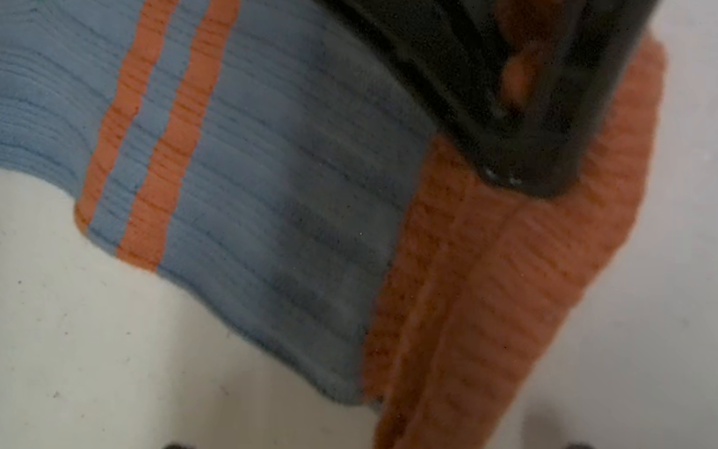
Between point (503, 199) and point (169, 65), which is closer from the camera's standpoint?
point (503, 199)

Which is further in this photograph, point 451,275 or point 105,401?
point 105,401

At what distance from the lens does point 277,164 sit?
0.130m

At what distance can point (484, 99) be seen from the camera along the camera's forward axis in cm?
8.7

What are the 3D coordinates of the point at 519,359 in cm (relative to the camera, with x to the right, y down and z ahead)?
(2.7, 2.0, 10.1)

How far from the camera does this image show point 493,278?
100mm

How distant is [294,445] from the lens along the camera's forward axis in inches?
5.75

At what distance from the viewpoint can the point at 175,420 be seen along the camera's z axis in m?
0.165

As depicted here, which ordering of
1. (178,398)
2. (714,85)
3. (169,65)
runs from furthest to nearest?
(178,398) > (169,65) > (714,85)

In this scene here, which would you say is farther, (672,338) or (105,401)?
(105,401)

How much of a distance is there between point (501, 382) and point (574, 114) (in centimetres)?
4.6

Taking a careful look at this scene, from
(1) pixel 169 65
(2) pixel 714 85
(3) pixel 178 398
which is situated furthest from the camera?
(3) pixel 178 398

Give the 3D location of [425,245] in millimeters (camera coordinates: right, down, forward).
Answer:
(13, 3, 112)

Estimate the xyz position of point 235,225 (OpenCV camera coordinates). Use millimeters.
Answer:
(-28, -1, 137)

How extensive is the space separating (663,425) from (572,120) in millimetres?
59

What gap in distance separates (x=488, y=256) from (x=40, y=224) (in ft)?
0.463

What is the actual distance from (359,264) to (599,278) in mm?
46

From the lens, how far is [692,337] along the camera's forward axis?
0.101m

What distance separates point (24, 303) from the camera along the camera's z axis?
190mm

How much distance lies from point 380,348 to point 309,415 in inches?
1.27

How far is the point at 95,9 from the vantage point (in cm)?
14.8

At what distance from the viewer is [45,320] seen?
7.31 inches
